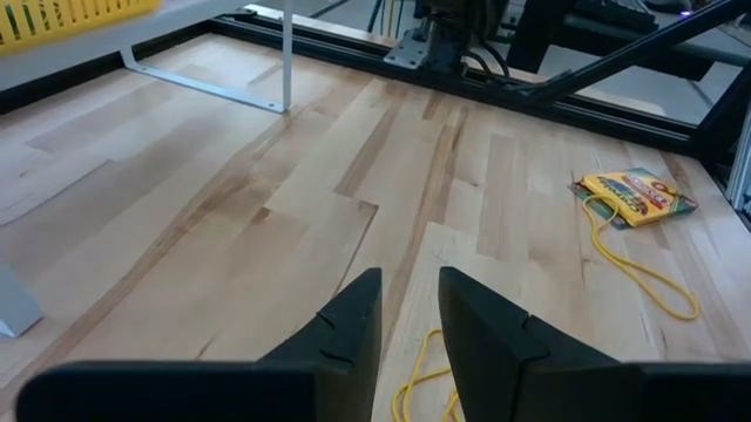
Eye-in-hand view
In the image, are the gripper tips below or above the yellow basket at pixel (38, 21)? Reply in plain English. In the image, the gripper tips are below the yellow basket at pixel (38, 21).
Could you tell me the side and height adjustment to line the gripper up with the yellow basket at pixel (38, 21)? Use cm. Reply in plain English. The move is 15.8 cm to the left and 7.8 cm up.
